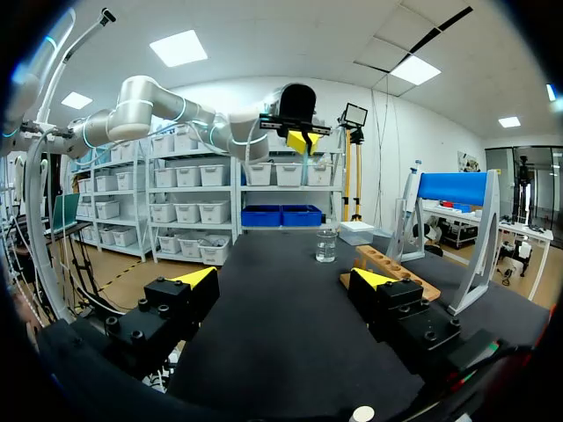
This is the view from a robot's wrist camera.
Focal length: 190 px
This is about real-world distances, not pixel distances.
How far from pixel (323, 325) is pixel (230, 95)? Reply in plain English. Around 284.3 cm, point to point.
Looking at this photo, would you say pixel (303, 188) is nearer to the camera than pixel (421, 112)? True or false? True
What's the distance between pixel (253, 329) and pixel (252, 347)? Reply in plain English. It's about 4.3 cm.
